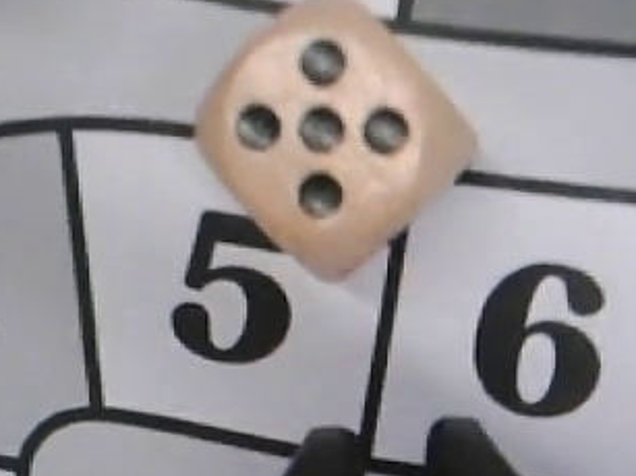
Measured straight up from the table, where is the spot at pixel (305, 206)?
0.03 meters.
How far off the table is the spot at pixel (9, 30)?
0.00 meters.
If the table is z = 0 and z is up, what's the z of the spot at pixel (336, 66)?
0.03 meters.
